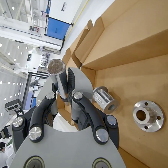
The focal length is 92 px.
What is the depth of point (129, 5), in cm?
28.2
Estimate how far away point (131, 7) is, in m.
0.270
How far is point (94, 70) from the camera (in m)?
0.357
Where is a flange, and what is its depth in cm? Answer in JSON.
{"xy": [147, 115], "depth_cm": 15.0}
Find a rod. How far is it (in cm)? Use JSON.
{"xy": [58, 85], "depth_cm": 10.1}
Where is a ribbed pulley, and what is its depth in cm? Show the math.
Position in the image: (105, 99)
Endpoints: (94, 89), (115, 110)
Apparent size = sqrt((115 - 94)^2 + (110 - 89)^2) = 30 px
Actual size: about 7.5 cm
Distance = focal length * actual size / apparent size = 92 * 7.5 / 30 = 23.0 cm
